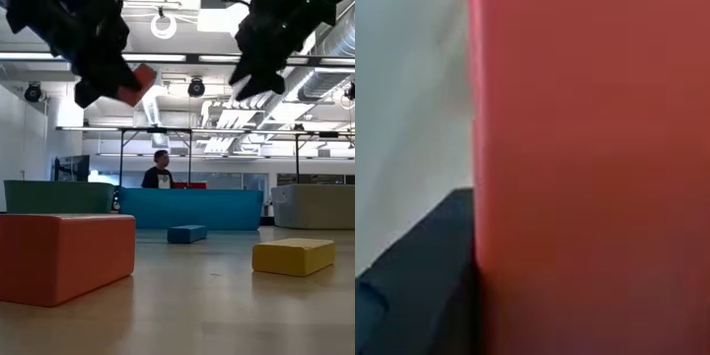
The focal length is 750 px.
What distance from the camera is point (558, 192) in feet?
0.266

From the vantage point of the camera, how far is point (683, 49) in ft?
0.238

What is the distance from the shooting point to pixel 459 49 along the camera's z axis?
0.344 metres

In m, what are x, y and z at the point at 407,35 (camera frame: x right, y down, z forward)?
(-0.058, -0.065, 0.338)

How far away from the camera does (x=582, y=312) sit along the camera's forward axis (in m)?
0.089

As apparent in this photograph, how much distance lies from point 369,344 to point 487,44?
0.098 feet

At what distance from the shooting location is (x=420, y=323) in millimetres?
69

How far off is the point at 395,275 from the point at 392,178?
0.778ft

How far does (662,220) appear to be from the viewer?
0.269 feet

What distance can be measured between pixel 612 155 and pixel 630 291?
0.018 meters

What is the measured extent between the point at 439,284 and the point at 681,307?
0.029 m

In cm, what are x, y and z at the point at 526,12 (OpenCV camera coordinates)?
(-0.1, -1.6, 7.1)

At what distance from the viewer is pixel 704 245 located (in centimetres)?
8.4

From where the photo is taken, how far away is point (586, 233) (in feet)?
0.274

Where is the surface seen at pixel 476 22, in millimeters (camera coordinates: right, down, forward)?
(-6, -15, 72)

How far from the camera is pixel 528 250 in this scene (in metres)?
0.085

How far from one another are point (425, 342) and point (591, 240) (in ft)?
0.080
